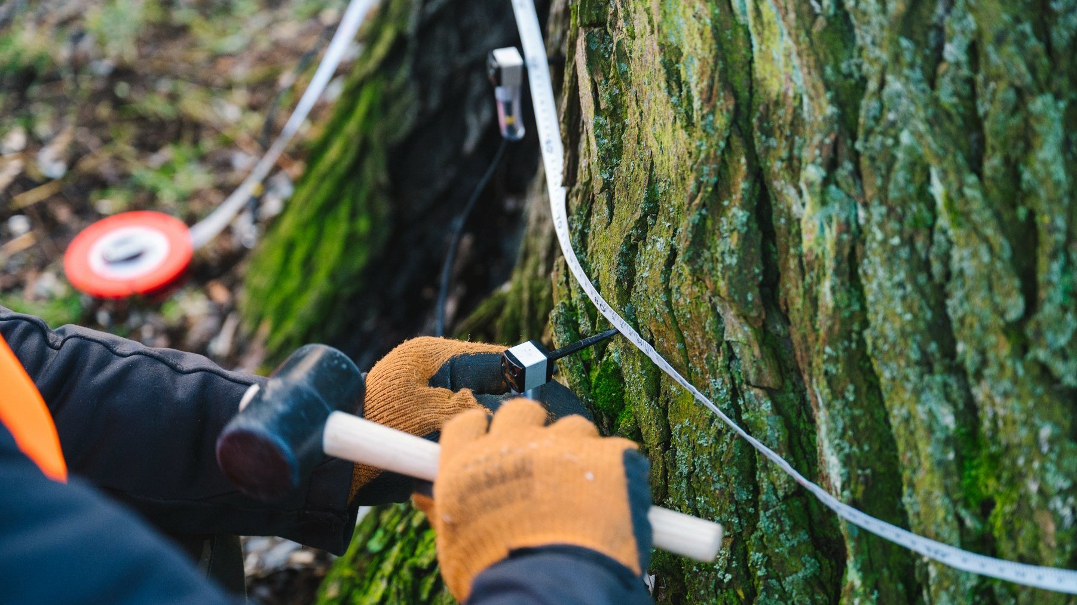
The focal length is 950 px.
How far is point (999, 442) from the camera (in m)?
0.488
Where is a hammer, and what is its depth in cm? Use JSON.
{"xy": [329, 430], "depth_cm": 56.3}
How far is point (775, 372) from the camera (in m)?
0.558
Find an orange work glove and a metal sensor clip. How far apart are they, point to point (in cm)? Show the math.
Orange work glove: at (435, 399), depth: about 66.5 cm
Metal sensor clip: at (539, 361), depth: about 62.3 cm
Offset in the image plane: about 7.9 cm
Depth offset = 66.5 - 62.3 = 4.2 cm
Distance = sqrt(offset in the image plane^2 + depth offset^2) = sqrt(7.9^2 + 4.2^2) = 8.9 cm
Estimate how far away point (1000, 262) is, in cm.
47.2
